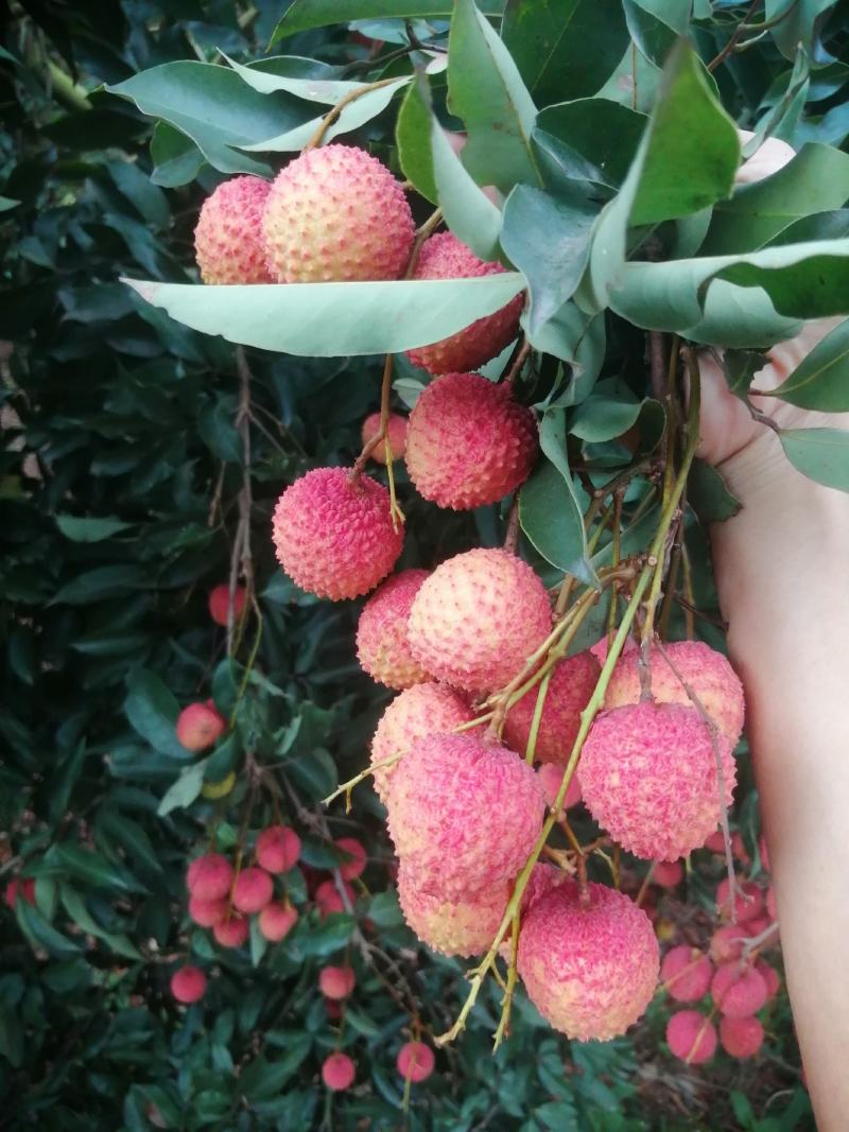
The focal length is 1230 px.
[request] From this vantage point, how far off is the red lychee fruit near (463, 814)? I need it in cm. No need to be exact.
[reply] roughly 27 centimetres
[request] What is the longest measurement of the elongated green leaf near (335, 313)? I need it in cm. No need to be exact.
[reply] roughly 8 centimetres
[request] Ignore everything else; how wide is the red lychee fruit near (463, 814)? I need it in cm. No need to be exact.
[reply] roughly 4 centimetres
